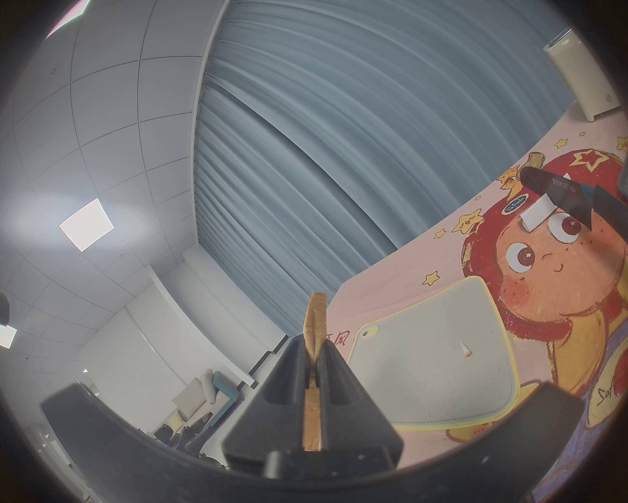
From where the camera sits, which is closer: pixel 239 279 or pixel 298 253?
pixel 298 253

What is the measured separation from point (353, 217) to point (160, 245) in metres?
3.234

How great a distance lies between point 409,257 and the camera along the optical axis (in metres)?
0.419

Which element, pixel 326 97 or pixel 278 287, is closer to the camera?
pixel 326 97

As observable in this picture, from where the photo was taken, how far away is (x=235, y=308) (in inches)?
126.39

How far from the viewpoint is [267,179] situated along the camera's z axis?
1.308 metres

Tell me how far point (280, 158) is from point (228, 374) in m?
3.652

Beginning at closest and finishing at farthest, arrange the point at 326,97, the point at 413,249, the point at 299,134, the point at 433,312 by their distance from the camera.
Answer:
the point at 433,312, the point at 413,249, the point at 326,97, the point at 299,134

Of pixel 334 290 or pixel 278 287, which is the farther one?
pixel 278 287

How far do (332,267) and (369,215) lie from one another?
2.128ft

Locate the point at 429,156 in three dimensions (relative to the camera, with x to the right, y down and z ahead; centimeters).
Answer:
(56.1, -46.1, 65.5)

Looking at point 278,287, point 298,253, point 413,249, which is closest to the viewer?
point 413,249

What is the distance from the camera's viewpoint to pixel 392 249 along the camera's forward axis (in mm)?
1036

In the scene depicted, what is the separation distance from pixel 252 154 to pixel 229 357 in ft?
11.496

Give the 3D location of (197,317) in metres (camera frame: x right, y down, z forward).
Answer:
(-2.349, 1.339, 2.899)

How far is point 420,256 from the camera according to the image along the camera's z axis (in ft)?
1.227

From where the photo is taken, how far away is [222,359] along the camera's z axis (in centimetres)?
234.8

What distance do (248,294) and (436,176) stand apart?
11.068 ft

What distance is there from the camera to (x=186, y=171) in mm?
1848

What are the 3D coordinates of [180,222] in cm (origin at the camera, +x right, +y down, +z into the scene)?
(-231.4, -50.6, 246.2)

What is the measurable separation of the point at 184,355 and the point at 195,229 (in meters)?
2.507

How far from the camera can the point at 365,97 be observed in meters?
0.649

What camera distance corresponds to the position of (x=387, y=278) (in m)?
0.436
